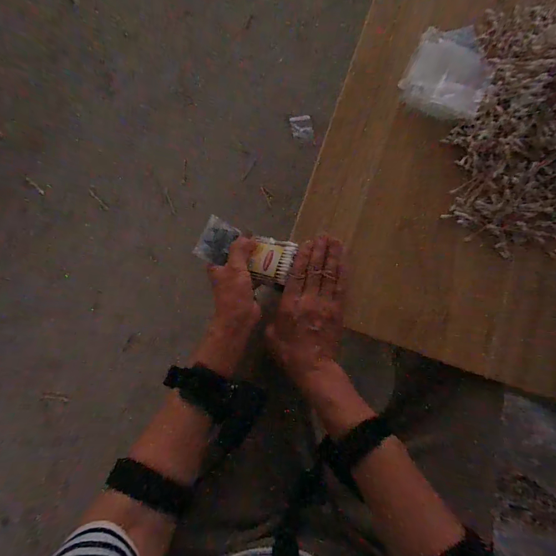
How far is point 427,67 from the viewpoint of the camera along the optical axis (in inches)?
18.06

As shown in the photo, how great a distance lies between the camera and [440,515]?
26.5 cm

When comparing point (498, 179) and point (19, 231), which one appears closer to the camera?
point (19, 231)

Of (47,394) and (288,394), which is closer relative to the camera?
(47,394)

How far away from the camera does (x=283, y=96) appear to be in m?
0.419

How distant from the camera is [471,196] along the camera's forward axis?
1.437ft

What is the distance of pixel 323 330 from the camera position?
375 millimetres

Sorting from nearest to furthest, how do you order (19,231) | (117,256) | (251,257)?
(19,231) < (117,256) < (251,257)

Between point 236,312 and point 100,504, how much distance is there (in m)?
0.210

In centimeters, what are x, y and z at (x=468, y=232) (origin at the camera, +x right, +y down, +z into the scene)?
(26.3, -6.2, 43.6)

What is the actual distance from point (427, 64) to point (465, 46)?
0.226ft

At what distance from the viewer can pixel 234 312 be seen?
0.372 metres

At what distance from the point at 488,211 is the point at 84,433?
20.98 inches

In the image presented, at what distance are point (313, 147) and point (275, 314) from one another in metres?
0.237

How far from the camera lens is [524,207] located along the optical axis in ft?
1.393

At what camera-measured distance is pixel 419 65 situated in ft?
1.511

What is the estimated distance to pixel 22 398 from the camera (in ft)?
0.790

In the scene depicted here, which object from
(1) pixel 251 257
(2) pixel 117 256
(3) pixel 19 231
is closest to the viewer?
(3) pixel 19 231

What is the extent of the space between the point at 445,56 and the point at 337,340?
44.8 centimetres

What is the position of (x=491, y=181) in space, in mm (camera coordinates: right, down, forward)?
(293, -132, 433)

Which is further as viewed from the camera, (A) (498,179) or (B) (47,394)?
(A) (498,179)

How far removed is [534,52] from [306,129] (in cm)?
33.9

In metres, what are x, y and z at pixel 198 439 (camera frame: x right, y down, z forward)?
(-0.082, 0.166, 0.324)
